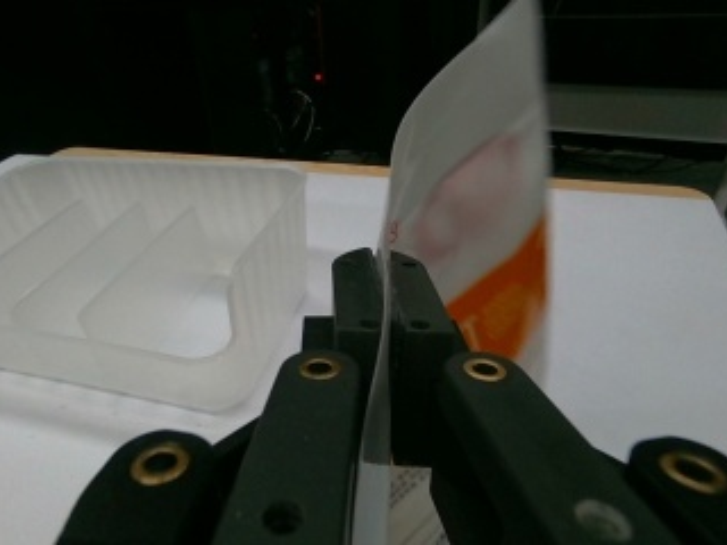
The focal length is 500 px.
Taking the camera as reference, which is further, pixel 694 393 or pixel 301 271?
pixel 301 271

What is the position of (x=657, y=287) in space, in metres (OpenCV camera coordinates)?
(0.197, 0.010, 0.344)

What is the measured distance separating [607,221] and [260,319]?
11.69 inches

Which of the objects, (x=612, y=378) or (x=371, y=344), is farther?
(x=612, y=378)

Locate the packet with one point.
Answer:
[480,214]

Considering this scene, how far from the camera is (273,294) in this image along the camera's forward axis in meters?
0.287

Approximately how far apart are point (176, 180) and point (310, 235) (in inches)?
4.71

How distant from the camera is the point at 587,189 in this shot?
18.59 inches

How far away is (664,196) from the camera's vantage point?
0.449m

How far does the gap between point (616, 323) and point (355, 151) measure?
181.9cm

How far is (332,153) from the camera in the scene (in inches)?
81.60

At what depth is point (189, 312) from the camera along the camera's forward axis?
348mm

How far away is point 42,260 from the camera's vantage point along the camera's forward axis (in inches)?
13.24

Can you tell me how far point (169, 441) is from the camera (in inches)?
2.30

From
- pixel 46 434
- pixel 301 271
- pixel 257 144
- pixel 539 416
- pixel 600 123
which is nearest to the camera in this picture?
pixel 539 416

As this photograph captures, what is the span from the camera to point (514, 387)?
6.9cm

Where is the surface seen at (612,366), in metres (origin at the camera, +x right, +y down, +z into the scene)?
(0.141, 0.054, 0.290)

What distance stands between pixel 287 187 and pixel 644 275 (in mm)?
253
